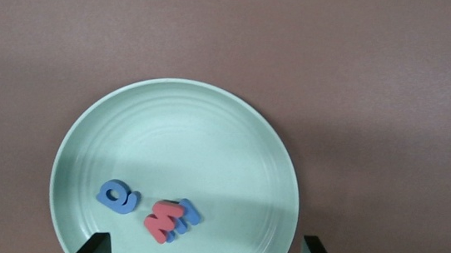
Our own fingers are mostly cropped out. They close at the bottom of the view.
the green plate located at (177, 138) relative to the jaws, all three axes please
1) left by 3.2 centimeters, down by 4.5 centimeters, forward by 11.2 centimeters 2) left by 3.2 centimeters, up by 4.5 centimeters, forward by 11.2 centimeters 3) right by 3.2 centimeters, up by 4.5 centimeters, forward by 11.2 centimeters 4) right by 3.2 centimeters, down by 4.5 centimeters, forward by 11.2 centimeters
2
